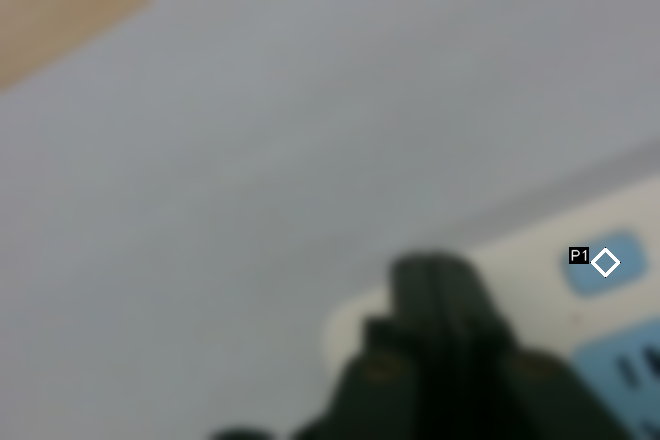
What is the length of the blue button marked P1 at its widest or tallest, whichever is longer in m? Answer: 0.019
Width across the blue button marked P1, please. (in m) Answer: 0.011
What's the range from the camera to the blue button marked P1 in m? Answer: 0.113
